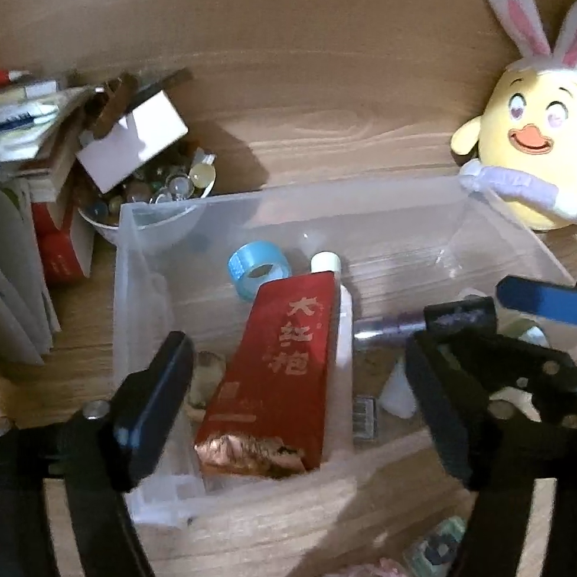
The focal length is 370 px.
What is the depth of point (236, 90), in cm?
28.1
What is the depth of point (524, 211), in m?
0.306
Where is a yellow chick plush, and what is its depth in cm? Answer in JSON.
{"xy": [544, 134], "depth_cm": 27.3}
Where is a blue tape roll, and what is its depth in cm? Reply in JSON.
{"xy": [258, 263], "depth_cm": 22.6}
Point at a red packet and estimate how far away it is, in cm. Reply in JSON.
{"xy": [265, 414], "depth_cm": 15.3}
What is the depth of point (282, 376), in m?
0.174
